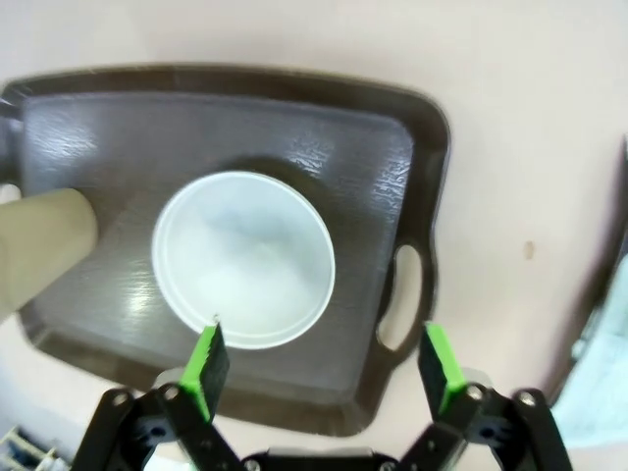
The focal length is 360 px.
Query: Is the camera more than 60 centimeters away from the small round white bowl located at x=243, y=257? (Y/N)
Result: N
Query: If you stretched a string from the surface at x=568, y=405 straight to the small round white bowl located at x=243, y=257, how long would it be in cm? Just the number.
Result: 35.9
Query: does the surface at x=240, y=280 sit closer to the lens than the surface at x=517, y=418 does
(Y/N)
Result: N
